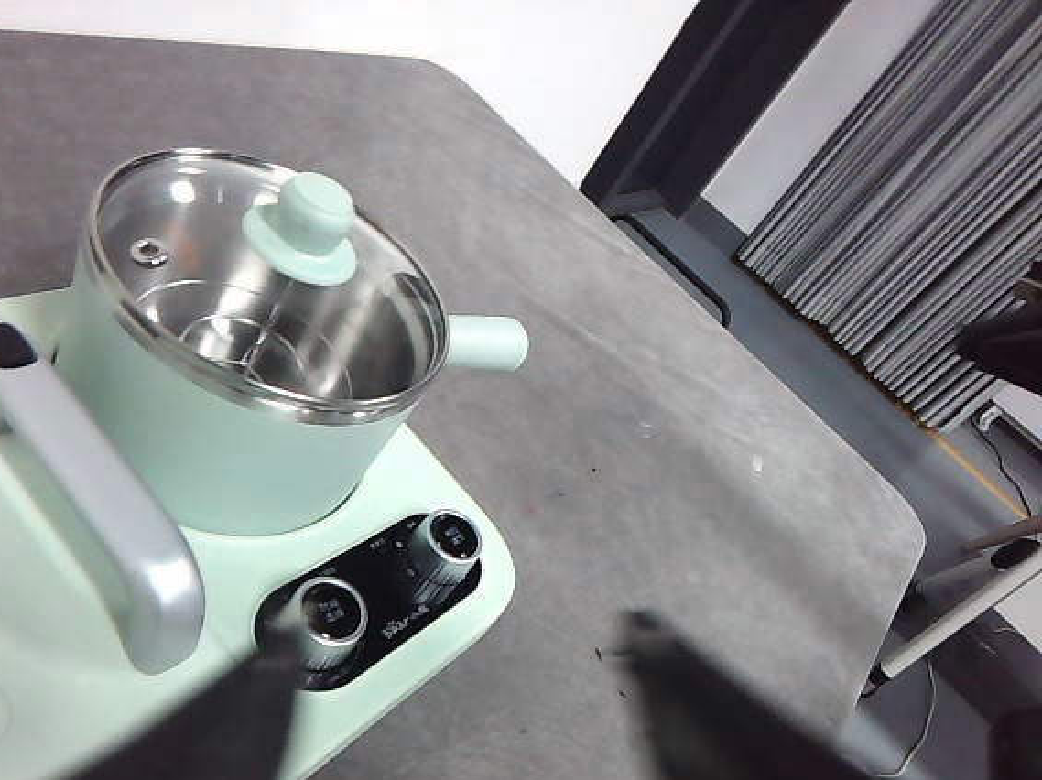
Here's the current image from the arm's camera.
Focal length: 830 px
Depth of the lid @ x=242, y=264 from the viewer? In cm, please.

35.9cm

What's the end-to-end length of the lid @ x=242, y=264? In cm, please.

15.2cm

